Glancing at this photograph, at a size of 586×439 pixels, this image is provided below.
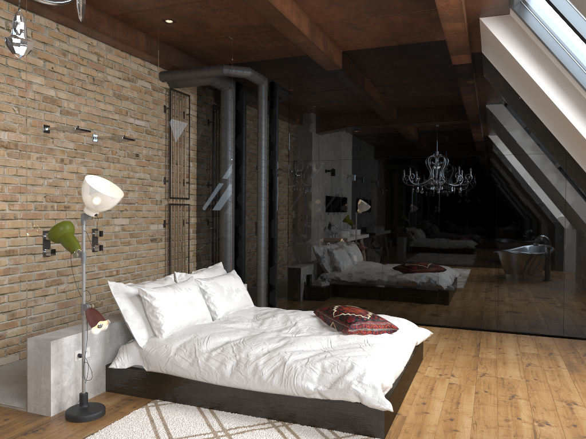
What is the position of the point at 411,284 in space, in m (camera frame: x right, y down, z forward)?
(1.42, 0.78, 6.11)

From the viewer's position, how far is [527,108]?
5.62m

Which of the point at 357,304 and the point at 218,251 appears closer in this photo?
the point at 218,251

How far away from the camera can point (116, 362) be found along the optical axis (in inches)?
143

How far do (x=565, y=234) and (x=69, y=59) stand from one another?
16.7 feet

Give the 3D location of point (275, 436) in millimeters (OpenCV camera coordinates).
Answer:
(-104, 1290, 3015)

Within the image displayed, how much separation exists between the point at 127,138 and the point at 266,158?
2.56 metres

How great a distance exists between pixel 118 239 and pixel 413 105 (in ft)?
12.4

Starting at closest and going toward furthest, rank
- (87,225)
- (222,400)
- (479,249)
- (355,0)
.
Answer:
(222,400) → (87,225) → (355,0) → (479,249)

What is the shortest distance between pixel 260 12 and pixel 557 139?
3.43 meters

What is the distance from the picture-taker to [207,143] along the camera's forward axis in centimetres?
546

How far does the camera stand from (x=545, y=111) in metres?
5.09

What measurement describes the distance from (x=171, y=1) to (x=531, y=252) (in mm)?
4579

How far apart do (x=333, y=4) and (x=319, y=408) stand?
3727 mm

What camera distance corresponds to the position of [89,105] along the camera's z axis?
3.87 metres

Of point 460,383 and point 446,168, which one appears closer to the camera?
point 460,383

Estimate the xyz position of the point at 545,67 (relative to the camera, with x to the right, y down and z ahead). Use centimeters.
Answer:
(227, -137, 456)

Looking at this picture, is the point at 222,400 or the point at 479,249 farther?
the point at 479,249

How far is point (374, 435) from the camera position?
303cm

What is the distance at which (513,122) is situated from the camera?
18.6 ft

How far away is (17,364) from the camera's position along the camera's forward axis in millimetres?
4424

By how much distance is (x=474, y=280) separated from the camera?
5845mm

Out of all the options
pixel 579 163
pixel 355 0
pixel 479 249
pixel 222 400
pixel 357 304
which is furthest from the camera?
pixel 357 304
